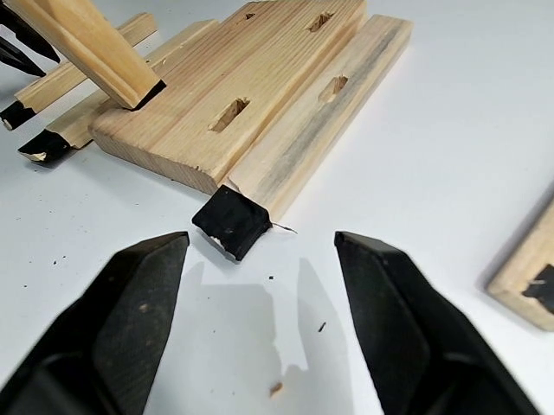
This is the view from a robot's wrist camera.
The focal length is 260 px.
Can you see whether the spot at [257, 162] or the spot at [363, 75] is farther from the camera?
Answer: The spot at [363, 75].
Quick one: the spot at [140, 395] or the spot at [492, 50], which is farther out from the camera?
Answer: The spot at [492, 50].
From the camera's point of view, which is nearer: the spot at [465, 235] or the spot at [469, 136]?
Answer: The spot at [465, 235].
From this vantage point, how far off is the spot at [220, 174]?
Answer: 15.2cm.
